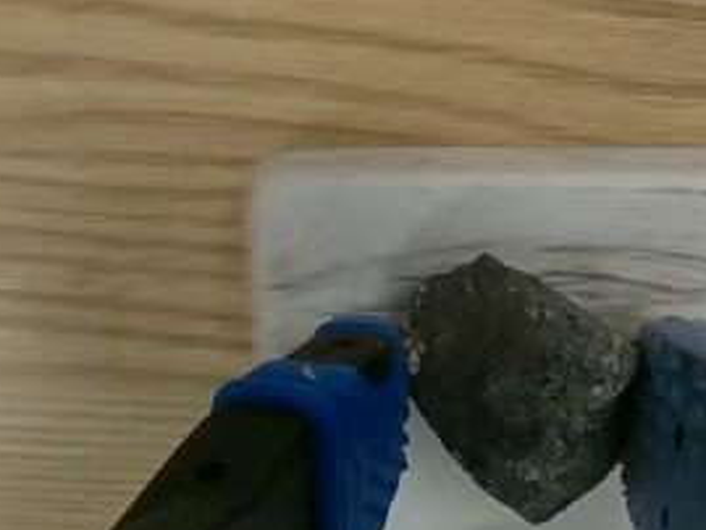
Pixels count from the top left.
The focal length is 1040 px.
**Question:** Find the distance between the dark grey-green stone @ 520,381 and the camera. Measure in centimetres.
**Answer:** 12.7

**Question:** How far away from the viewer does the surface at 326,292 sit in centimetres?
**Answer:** 11.8

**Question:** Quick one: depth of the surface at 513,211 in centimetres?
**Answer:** 11.4

